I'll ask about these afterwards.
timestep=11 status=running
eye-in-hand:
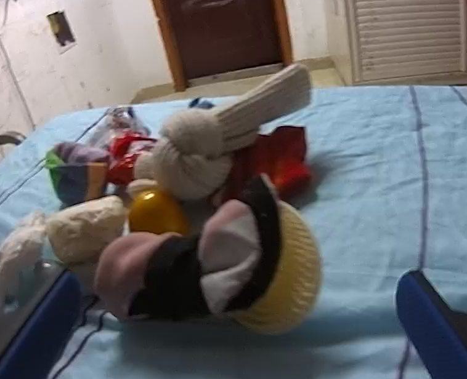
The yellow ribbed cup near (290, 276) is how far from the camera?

Approx. 149 millimetres

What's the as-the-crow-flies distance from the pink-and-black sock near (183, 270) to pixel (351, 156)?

Approx. 177 millimetres

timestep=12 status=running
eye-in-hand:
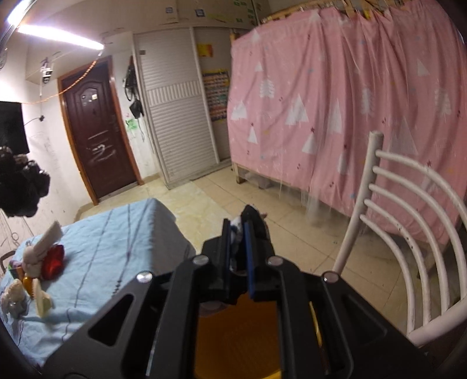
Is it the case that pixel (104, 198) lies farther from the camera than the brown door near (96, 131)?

Yes

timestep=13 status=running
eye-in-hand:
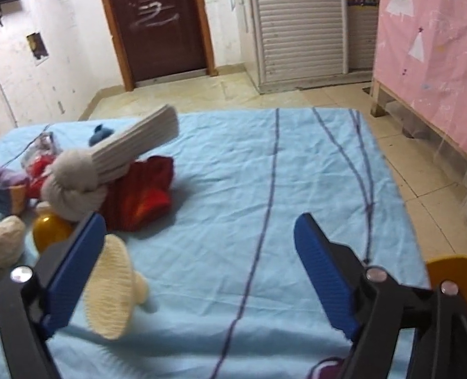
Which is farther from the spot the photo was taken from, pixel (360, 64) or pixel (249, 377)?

Pixel (360, 64)

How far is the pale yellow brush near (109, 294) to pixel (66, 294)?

Approx. 73 millimetres

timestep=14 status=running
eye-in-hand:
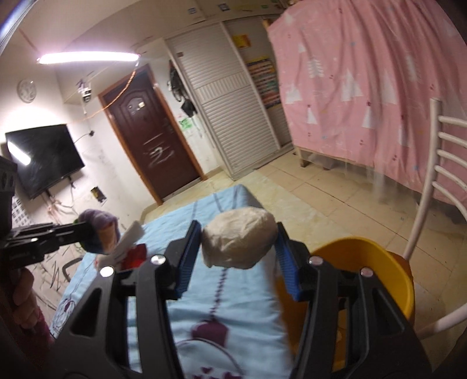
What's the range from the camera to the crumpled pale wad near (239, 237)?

Approx. 95 millimetres

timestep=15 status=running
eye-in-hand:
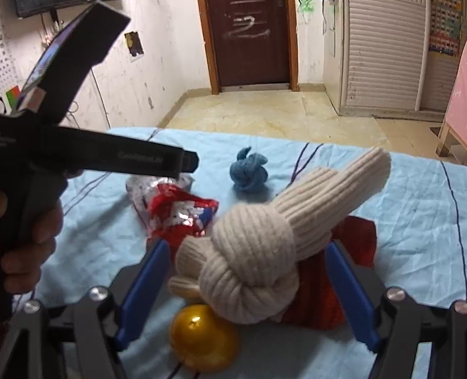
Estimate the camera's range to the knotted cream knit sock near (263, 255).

Approx. 109 millimetres

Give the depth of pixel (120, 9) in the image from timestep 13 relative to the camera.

Approx. 2031 millimetres

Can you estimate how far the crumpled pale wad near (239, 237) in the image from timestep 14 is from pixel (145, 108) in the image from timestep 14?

Approx. 2839 millimetres

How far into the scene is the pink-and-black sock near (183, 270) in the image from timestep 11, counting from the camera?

Approx. 157 millimetres

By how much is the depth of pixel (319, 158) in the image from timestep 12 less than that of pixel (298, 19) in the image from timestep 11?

1400 millimetres

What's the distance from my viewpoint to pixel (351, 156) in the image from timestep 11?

Approx. 281 millimetres

